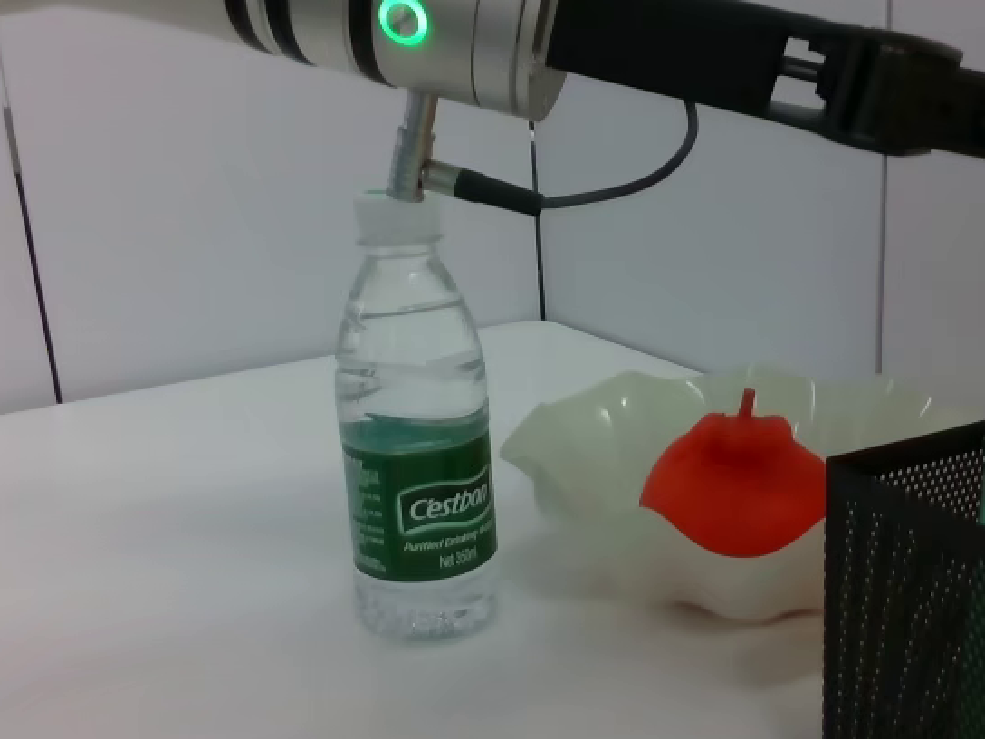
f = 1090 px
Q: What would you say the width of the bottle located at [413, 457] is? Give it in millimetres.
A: 58 mm
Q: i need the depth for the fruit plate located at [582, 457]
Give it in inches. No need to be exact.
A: 21 in
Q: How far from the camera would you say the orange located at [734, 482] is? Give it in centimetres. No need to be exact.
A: 45 cm
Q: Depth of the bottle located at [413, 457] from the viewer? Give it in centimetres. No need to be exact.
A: 41 cm
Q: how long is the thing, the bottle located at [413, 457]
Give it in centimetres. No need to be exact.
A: 17 cm
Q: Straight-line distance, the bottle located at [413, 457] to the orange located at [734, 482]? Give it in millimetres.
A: 131 mm
